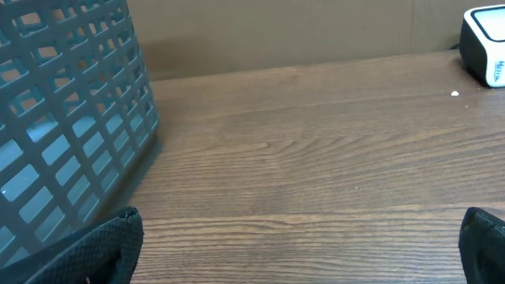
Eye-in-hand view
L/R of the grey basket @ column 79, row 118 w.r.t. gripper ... left
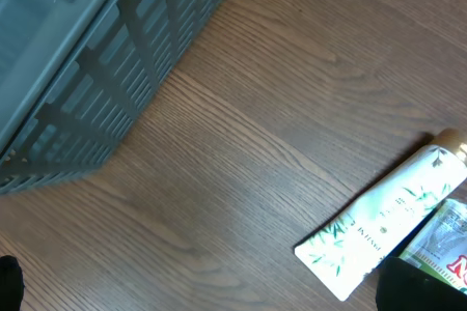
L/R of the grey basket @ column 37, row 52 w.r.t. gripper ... left
